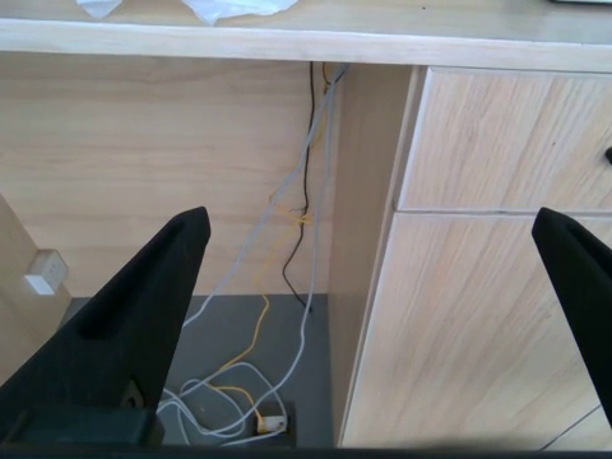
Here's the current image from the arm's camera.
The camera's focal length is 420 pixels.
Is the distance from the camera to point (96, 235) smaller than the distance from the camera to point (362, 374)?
No.
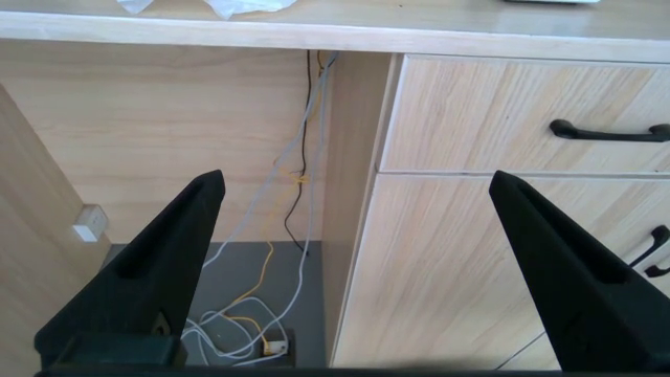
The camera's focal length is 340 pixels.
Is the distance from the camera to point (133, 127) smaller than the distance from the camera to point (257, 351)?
Yes.
